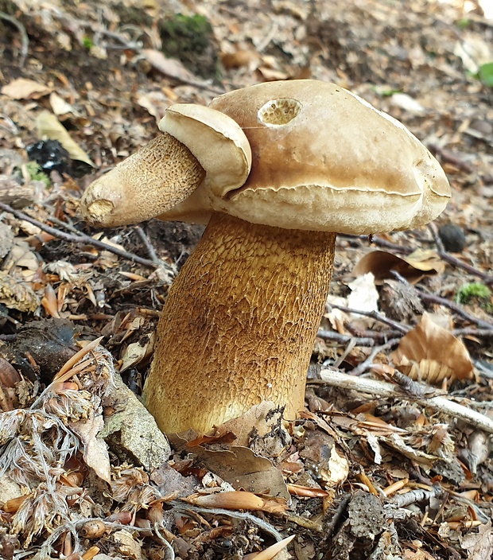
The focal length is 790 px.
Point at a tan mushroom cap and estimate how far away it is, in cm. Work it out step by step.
Position in the image: (324, 164)
Edge pixels: (212, 106), (448, 185)
Apparent size = sqrt((448 - 212)^2 + (185 - 106)^2) = 249 px
Physical size: about 9.1 cm
Distance = focal length * physical size / apparent size = 790 * 9.1 / 249 = 28.9 cm
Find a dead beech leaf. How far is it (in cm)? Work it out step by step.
Position in the image: (244, 469)
Edge pixels: (192, 448), (287, 488)
Apparent size = sqrt((287 - 192)^2 + (488 - 448)^2) = 103 px
Physical size: about 4.3 cm
Distance = focal length * physical size / apparent size = 790 * 4.3 / 103 = 33.0 cm
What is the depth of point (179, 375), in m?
0.344
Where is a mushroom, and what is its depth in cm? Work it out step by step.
Position in the image: (273, 243)
Edge pixels: (162, 427), (356, 96)
Apparent size = sqrt((356 - 162)^2 + (427 - 96)^2) = 384 px
Physical size: about 15.5 cm
Distance = focal length * physical size / apparent size = 790 * 15.5 / 384 = 31.9 cm
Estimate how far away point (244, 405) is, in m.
0.340
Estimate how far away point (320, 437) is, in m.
0.361
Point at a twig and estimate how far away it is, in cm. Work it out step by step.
Position in the image: (230, 514)
Edge pixels: (172, 502), (281, 536)
Apparent size = sqrt((281 - 172)^2 + (536 - 502)^2) = 114 px
Physical size: about 4.4 cm
Distance = focal length * physical size / apparent size = 790 * 4.4 / 114 = 30.5 cm
